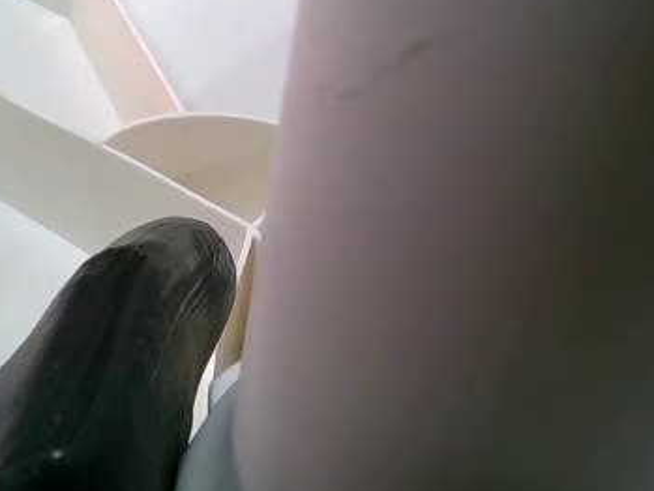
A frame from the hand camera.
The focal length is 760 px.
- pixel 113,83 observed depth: 19.8 cm
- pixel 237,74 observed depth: 21.5 cm
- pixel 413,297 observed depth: 6.1 cm
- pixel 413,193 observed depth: 5.7 cm
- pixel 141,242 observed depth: 8.1 cm
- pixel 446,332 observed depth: 6.1 cm
